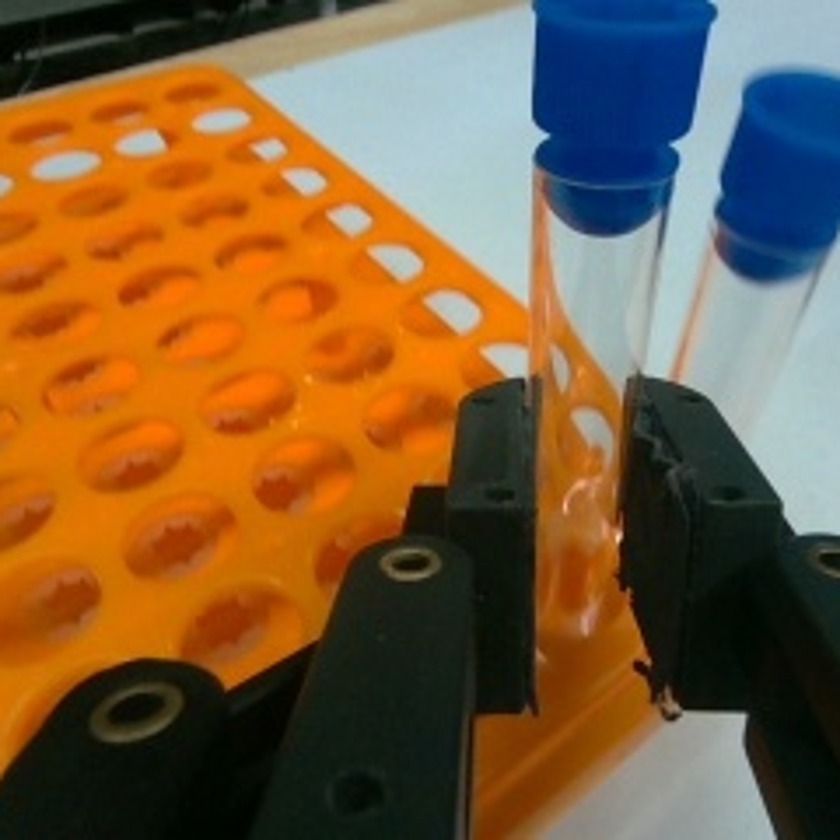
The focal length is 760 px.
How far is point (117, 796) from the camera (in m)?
0.051
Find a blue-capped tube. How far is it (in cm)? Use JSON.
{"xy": [820, 127], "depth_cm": 7.7}
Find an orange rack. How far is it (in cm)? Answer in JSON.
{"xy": [159, 341], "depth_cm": 15.8}
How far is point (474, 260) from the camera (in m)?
0.261
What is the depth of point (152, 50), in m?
1.834
